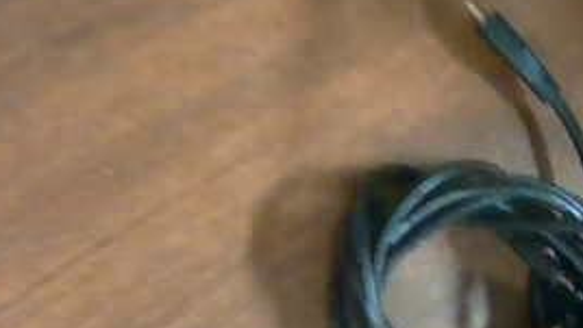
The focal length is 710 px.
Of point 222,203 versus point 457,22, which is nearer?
point 222,203

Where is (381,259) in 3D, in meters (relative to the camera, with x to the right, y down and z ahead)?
(0.032, 0.033, 0.244)

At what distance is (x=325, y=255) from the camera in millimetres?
264

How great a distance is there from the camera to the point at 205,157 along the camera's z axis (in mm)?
264

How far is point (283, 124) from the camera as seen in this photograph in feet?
0.889

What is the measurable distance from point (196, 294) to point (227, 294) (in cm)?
1.1

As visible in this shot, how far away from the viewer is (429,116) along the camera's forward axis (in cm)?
28.2

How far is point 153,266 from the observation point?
25.3 cm

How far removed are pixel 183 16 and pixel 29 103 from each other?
0.203 ft

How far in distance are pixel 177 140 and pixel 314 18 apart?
0.235ft

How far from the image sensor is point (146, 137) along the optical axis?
10.30 inches

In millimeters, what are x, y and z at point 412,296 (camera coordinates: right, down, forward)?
(47, 51, 266)

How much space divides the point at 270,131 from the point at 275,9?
48mm

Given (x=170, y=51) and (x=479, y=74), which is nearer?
(x=170, y=51)

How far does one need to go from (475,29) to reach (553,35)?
3.8 centimetres

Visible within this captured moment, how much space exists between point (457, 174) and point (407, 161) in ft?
0.087

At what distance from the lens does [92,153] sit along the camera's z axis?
10.14 inches

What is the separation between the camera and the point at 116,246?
25.2 cm

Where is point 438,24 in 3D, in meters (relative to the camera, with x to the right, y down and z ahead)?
(0.061, -0.057, 0.291)

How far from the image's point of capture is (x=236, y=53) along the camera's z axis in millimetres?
274
